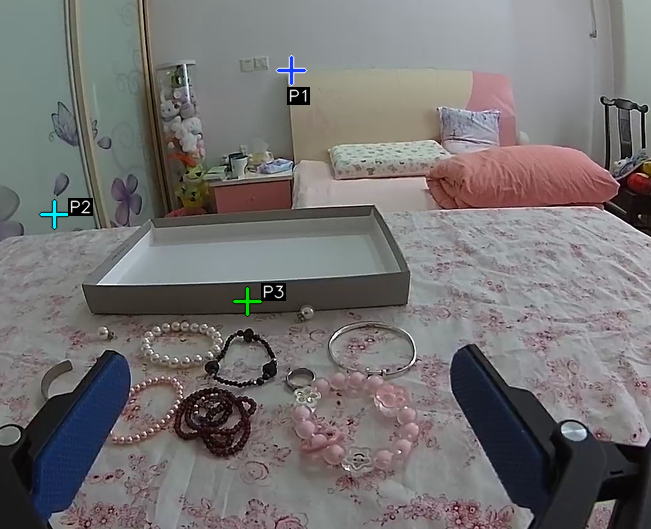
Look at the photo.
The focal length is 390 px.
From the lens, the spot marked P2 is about 1.24 m away.
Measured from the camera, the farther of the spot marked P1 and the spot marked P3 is the spot marked P1.
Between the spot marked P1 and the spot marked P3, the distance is 2.19 m.
